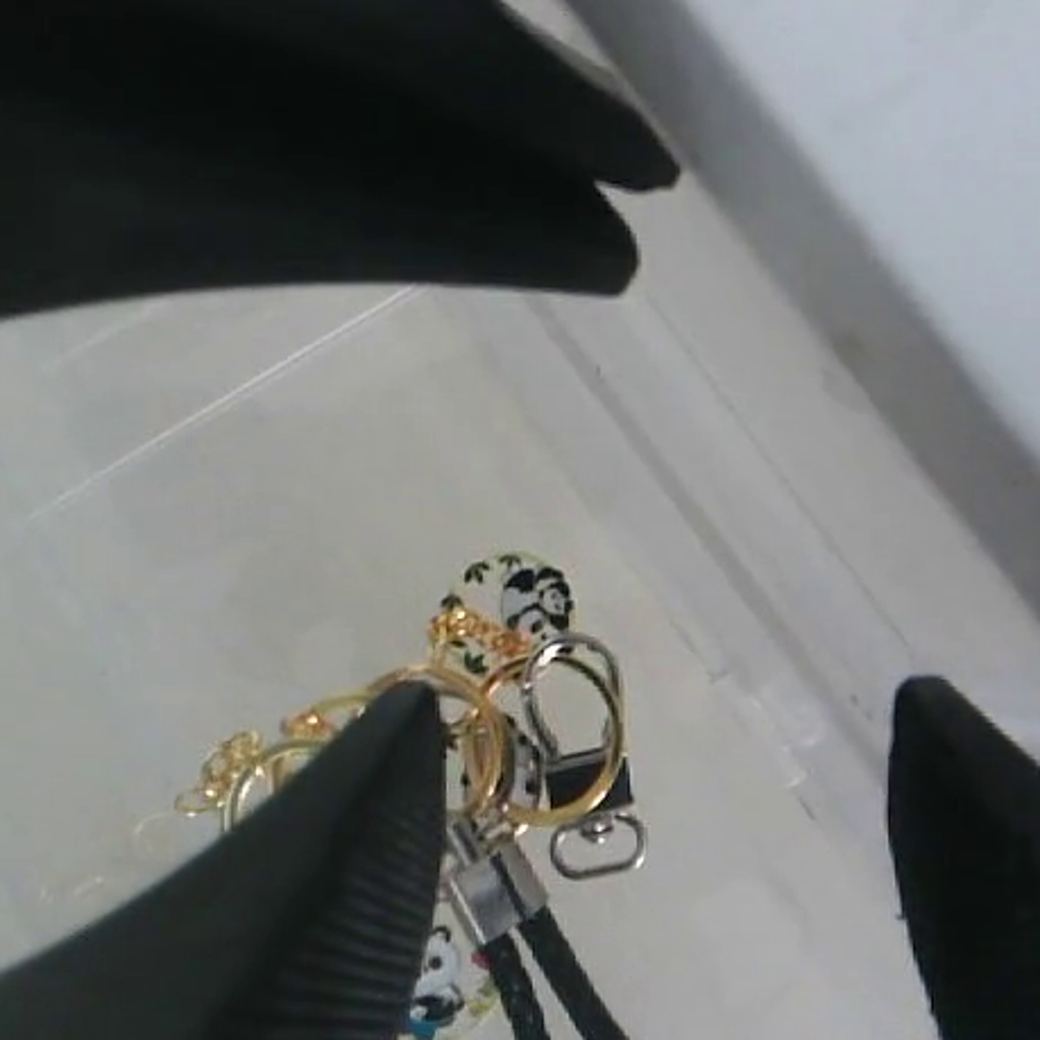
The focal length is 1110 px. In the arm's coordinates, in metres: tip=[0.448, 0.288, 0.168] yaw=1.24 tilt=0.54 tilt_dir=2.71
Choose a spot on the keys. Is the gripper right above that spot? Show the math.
Keys: at (495, 735)
Going straight down, the gripper lands at: (640, 716)
Error right in the image ≈ -0.026 m
Error up in the image ≈ -0.004 m
Image right, in the arm's axes = (cos(yaw), sin(yaw)) = (cos(1.24), sin(1.24)) = (0.325, 0.946)
Image up, in the arm's axes = (-sin(yaw), cos(yaw)) = (-0.946, 0.325)
Move = error right * image right + error up * image up = -0.026 * (0.325, 0.946) + (-0.004) * (-0.946, 0.325) = (-0.005, -0.026) m
Goal = tip + move = (0.448, 0.288) + (-0.005, -0.026) = (0.443, 0.262) m
Length of the move = sqrt((-0.005)^2 + (-0.026)^2) = 0.026 m
Lined up (within 0.02 m)? 0.026 >= 0.02, so no
